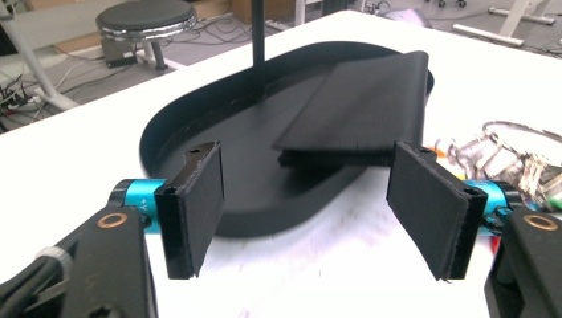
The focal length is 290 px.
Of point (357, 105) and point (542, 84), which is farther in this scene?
point (542, 84)

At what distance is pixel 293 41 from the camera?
46.9cm

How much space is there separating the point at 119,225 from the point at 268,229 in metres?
0.122

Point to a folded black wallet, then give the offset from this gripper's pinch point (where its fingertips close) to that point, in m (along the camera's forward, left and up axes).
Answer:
(361, 105), offset (0.106, -0.051, 0.046)

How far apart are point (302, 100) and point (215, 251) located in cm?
18.4

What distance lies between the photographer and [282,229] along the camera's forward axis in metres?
0.182

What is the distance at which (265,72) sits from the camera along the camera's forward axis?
0.309m

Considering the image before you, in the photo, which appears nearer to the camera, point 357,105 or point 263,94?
point 357,105

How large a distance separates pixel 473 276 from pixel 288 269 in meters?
0.106

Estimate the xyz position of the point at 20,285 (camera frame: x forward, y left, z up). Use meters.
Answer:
(0.054, 0.049, -0.024)

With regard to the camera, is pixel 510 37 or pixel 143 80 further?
pixel 510 37

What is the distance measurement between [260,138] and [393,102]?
0.368 ft

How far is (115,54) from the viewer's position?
180.3 centimetres

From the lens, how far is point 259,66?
0.281 m

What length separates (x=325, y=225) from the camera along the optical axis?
188mm

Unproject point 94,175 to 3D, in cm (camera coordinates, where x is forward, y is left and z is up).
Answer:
(22.3, 14.4, -1.4)

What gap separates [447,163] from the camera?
228 mm

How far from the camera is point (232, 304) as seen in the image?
152 millimetres

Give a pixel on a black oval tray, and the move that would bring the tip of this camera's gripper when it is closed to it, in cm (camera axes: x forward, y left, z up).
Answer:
(172,125), offset (13.3, 10.2, 3.4)
